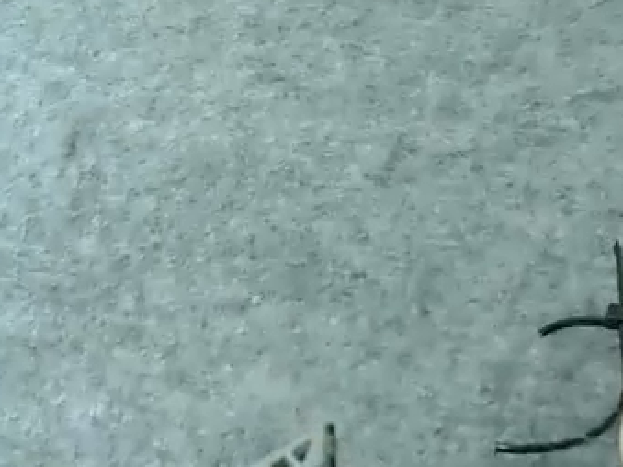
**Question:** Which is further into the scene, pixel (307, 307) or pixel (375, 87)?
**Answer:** Pixel (375, 87).

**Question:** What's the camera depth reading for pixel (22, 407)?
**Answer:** 232 millimeters.

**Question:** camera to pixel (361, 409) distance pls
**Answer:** 205 millimeters.

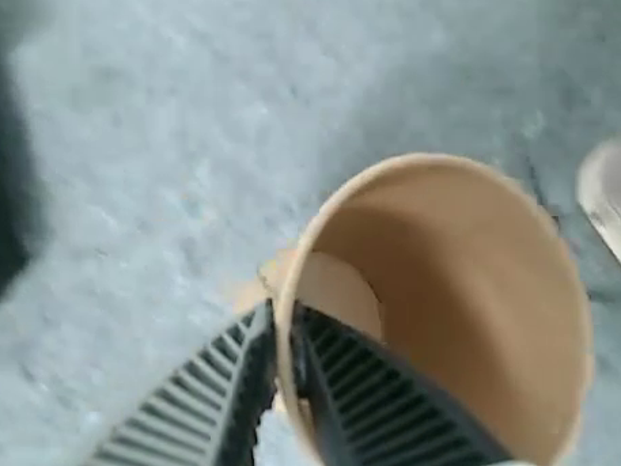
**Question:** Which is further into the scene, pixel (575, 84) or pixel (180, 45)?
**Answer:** Pixel (180, 45).

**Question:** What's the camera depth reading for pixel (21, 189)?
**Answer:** 332 millimeters.

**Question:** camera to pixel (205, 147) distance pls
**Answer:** 293 millimeters.

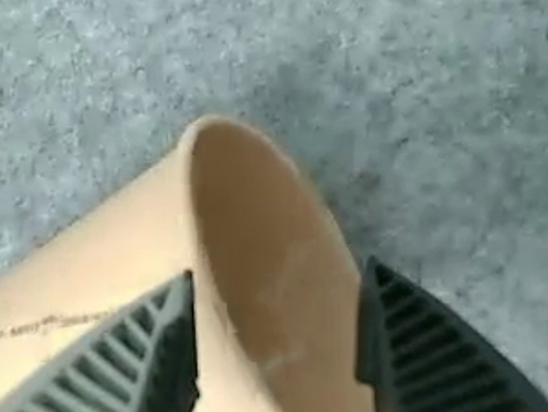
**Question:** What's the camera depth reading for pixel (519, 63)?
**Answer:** 202 millimeters.

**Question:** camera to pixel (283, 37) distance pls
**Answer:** 222 millimeters.

